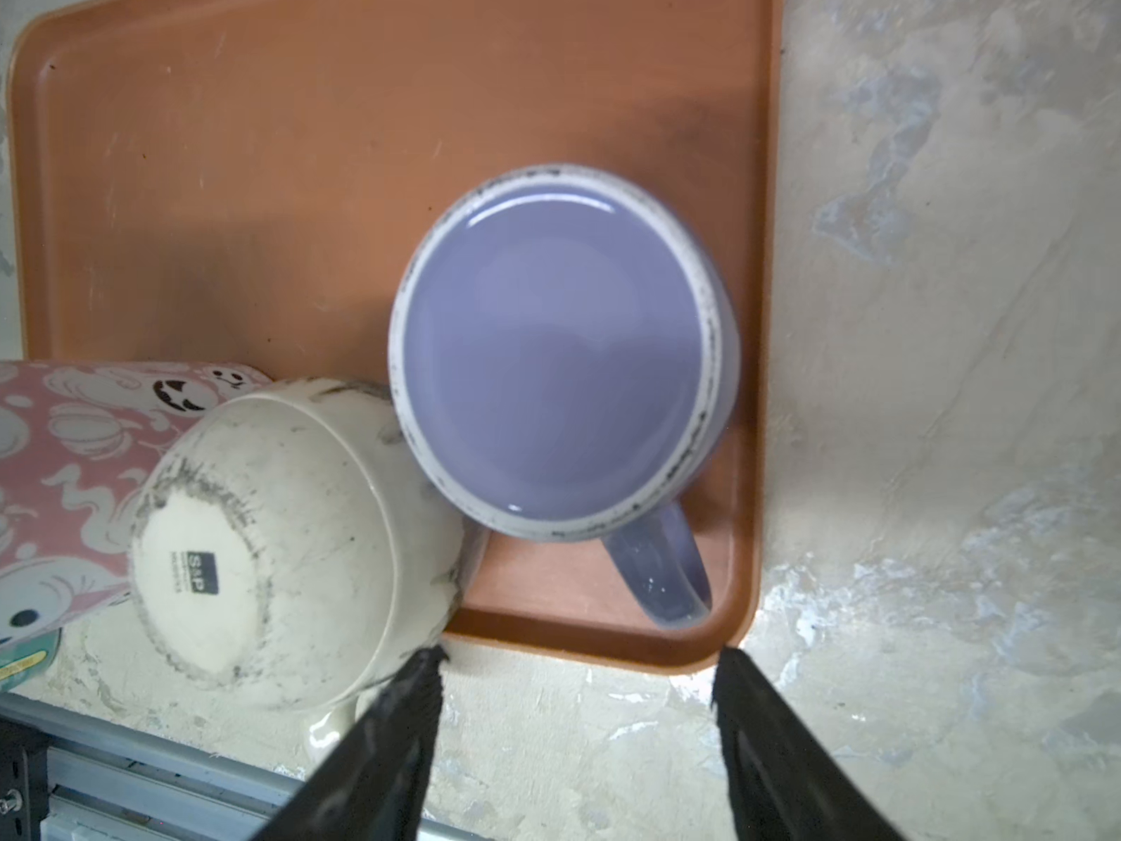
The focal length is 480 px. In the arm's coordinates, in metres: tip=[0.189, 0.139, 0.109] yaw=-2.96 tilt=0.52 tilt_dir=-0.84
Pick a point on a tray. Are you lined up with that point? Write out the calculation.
Tray: pixel (246, 144)
Spot straight below the gripper: (643, 542)
Offset right in the image ≈ -0.184 m
Offset up in the image ≈ 0.164 m
Image right, in the arm's axes = (cos(yaw), sin(yaw)) = (cos(-2.96), sin(-2.96)) = (-0.984, -0.181)
Image up, in the arm's axes = (-sin(yaw), cos(yaw)) = (0.181, -0.984)
Move = offset right * image right + offset up * image up = -0.184 * (-0.984, -0.181) + 0.164 * (0.181, -0.984) = (0.211, -0.128) m
Target = tip + move = (0.189, 0.139) + (0.211, -0.128) = (0.400, 0.011) m
Length of the move = sqrt(0.211^2 + (-0.128)^2) = 0.247 m
Lined up (within 0.02 m)? 0.247 >= 0.02, so no
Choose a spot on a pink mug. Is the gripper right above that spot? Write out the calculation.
Pink mug: pixel (40, 443)
Spot straight below the gripper: (643, 542)
Offset right in the image ≈ -0.159 m
Offset up in the image ≈ 0.040 m
Image right, in the arm's axes = (cos(yaw), sin(yaw)) = (cos(-2.96), sin(-2.96)) = (-0.984, -0.181)
Image up, in the arm's axes = (-sin(yaw), cos(yaw)) = (0.181, -0.984)
Move = offset right * image right + offset up * image up = -0.159 * (-0.984, -0.181) + 0.040 * (0.181, -0.984) = (0.164, -0.011) m
Target = tip + move = (0.189, 0.139) + (0.164, -0.011) = (0.353, 0.128) m
Length of the move = sqrt(0.164^2 + (-0.011)^2) = 0.164 m
Lined up (within 0.02 m)? 0.164 >= 0.02, so no
